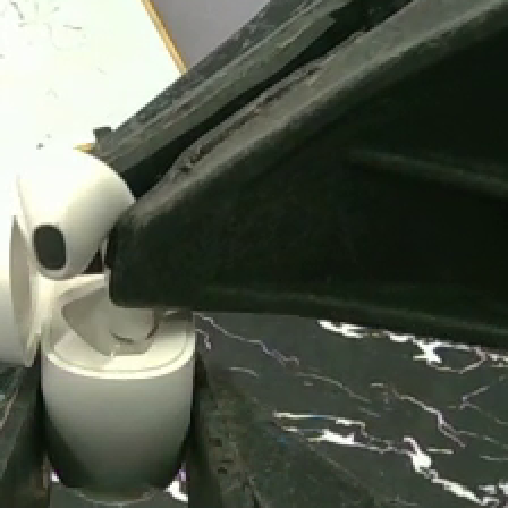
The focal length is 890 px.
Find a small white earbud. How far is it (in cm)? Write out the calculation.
Pixel: (78, 196)
Opposite edges: (32, 250), (96, 159)
Apparent size = sqrt((96 - 32)^2 + (250 - 159)^2) = 111 px
Real size: about 1.4 cm
Depth = focal length * real size / apparent size = 890 * 1.4 / 111 = 11.2 cm
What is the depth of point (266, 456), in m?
0.095
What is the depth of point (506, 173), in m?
0.126
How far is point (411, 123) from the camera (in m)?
0.118
